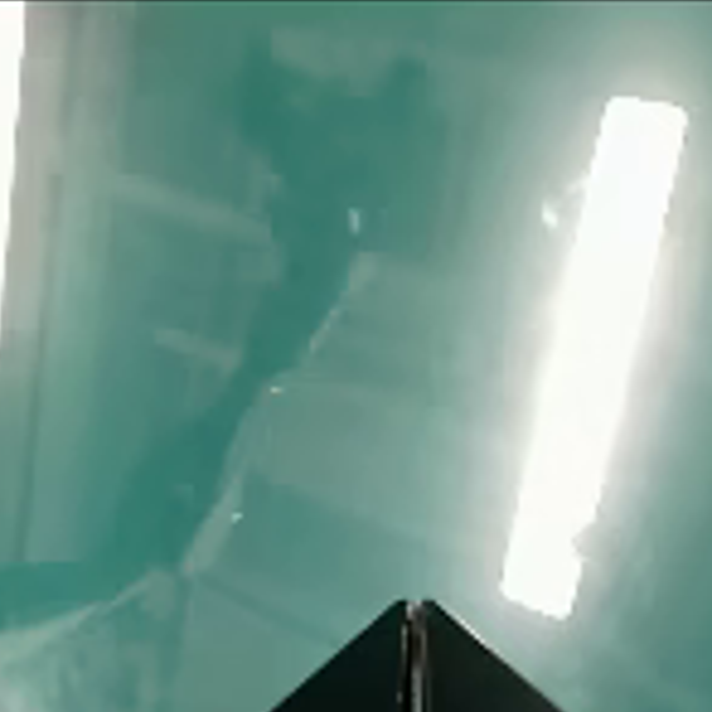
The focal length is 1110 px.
Looking at this photo, is the spot at x=394, y=627 or the spot at x=283, y=108 farther from where the picture was taken? -> spot at x=283, y=108
Can you tell how far the spot at x=375, y=646 is from the camera? I need it in centimeters. Leave out the unit. -> 14.5
What's the z-distance of the spot at x=428, y=617 from the camera? I need it in centimeters. Leave out the unit. -> 15.9
How far is it from the spot at x=428, y=617 over to the spot at x=394, y=627? I need it in centimeters. Leave out the unit. -> 0.8
